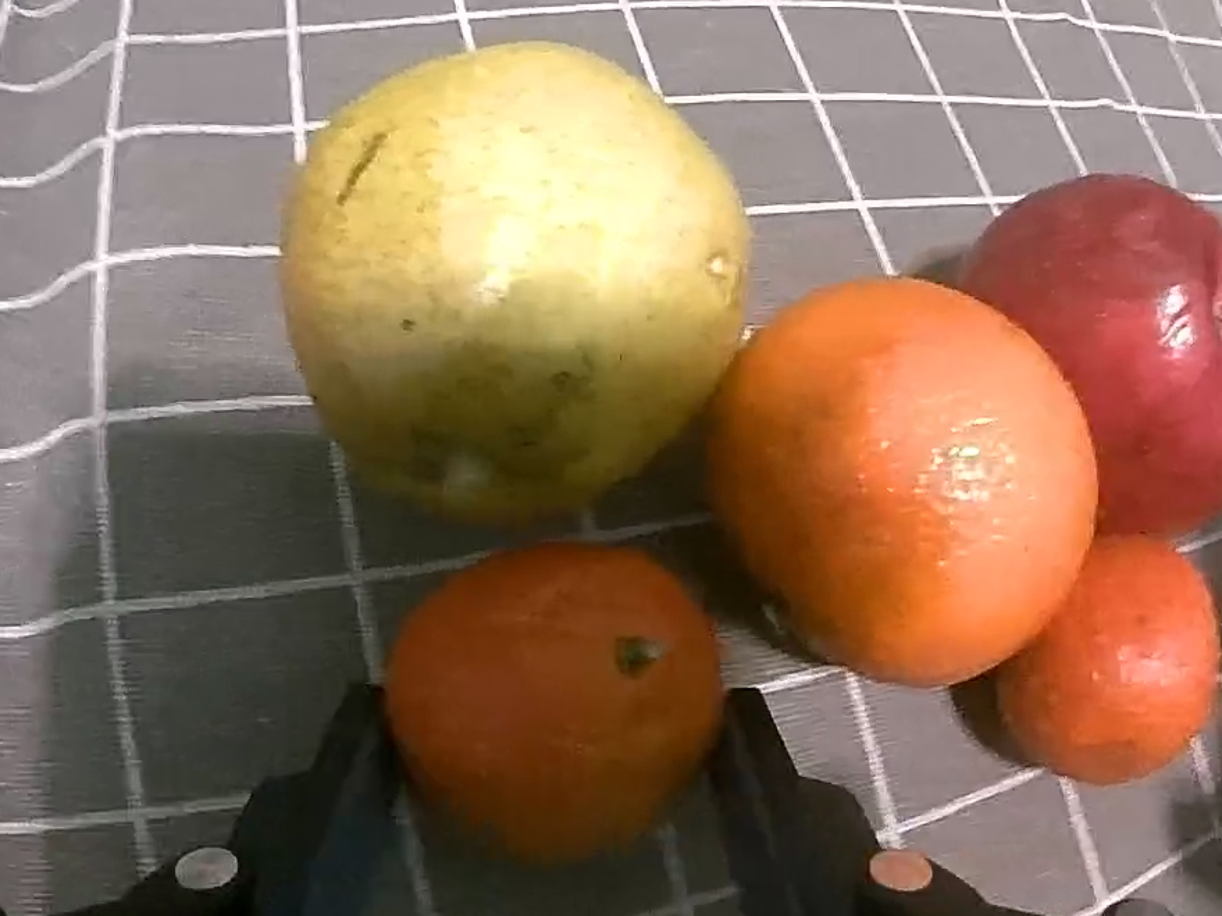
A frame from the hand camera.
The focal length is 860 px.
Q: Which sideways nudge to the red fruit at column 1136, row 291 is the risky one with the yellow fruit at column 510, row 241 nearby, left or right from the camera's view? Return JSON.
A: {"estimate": "left"}
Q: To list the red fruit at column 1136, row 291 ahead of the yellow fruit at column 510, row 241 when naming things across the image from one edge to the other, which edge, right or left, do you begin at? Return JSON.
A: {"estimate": "right"}
